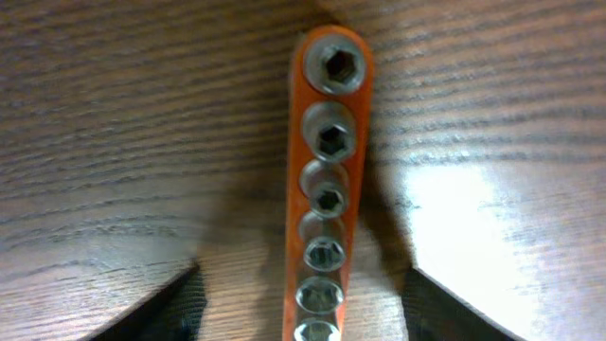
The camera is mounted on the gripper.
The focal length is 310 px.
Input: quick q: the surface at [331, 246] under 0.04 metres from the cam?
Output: No.
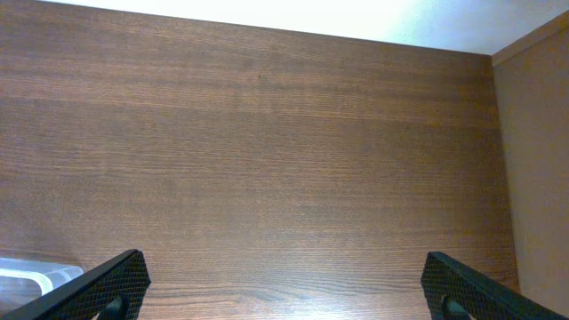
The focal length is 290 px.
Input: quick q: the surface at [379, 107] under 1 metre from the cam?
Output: Yes.
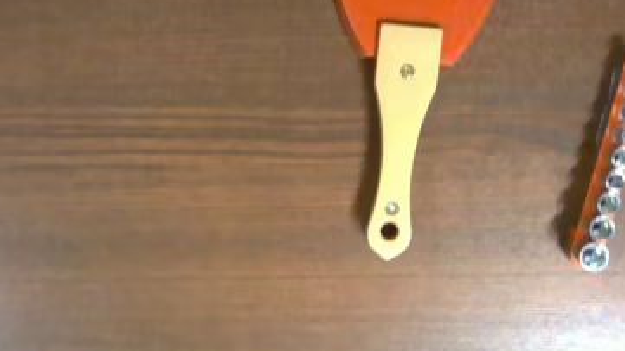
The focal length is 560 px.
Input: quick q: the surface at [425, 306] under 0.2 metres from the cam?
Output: No.
